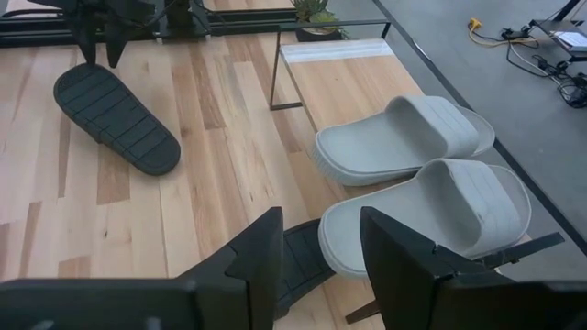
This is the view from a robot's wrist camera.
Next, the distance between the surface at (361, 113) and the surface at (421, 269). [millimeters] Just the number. 378
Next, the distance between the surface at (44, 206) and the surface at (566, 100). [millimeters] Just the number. 3117
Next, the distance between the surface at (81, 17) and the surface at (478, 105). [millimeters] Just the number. 2320
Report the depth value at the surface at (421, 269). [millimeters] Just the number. 64
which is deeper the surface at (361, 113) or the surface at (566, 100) surface at (566, 100)
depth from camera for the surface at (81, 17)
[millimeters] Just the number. 436
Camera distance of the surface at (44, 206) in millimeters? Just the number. 430
